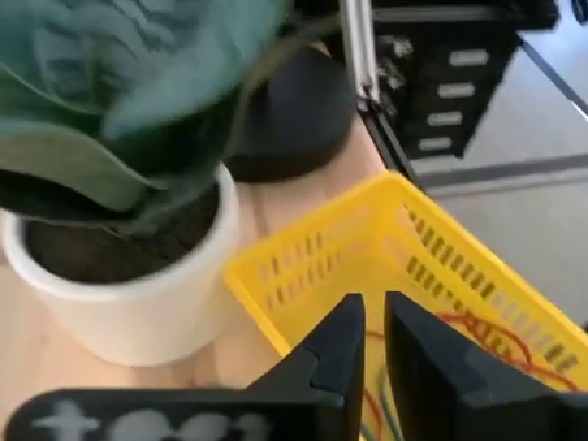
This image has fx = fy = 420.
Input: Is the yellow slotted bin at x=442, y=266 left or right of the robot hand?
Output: Hmm, right.
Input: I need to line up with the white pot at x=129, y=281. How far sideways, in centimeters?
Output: 9.4 centimeters left, roughly.
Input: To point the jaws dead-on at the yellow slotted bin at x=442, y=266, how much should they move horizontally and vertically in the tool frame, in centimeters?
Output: Move the gripper 4.6 centimeters right and 3.8 centimeters down.
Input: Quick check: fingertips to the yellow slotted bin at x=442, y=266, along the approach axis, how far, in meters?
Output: 0.117 meters forward.
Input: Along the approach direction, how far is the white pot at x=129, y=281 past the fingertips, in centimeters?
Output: Approx. 5.4 centimeters.
